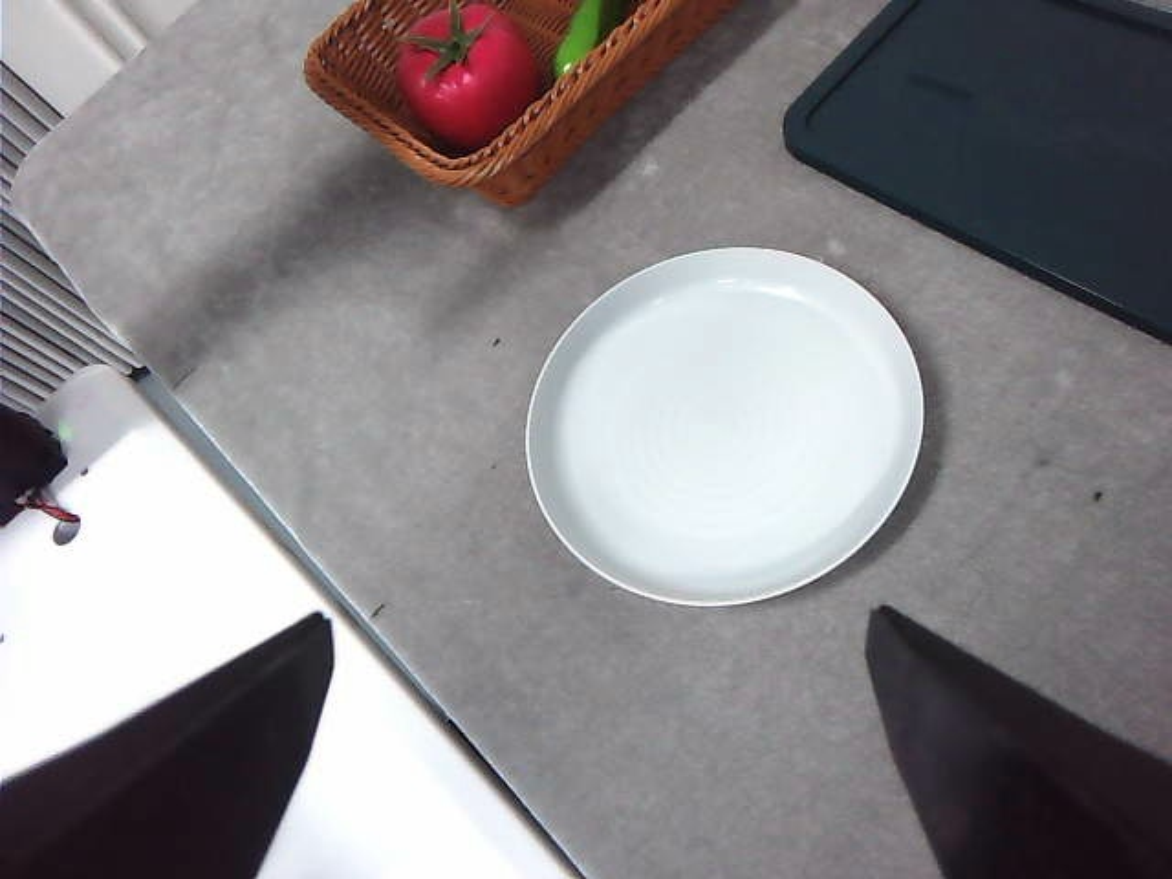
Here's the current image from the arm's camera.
What would you say the width of the round white plate is? -> 7.3 inches
Depth to the round white plate, please. -> 15.6 inches
Estimate the real-world distance between the brown woven wicker basket at (x=533, y=151) and the grey counter at (x=332, y=312). -> 6.3 inches
camera to the glossy round red tomato distance pls -> 18.8 inches
